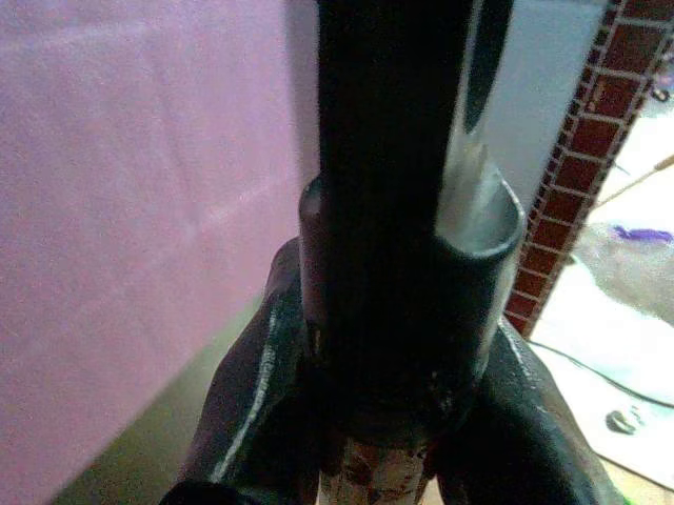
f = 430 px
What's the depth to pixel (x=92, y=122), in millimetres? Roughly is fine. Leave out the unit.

270

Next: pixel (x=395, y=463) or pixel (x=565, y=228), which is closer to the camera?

pixel (x=395, y=463)

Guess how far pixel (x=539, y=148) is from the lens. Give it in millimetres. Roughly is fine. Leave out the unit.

555

